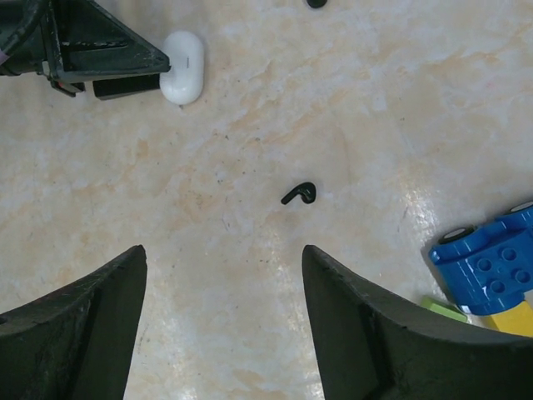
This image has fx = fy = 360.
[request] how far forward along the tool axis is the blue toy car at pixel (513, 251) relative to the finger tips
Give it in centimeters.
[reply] 4.7
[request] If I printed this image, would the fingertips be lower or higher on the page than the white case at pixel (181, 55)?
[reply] lower
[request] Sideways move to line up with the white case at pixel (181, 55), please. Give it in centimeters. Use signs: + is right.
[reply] -4.2
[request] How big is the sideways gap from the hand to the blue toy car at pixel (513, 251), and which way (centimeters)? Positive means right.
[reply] 19.0
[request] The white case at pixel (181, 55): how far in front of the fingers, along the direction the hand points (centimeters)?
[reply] 23.0
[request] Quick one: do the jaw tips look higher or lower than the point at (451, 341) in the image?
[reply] higher
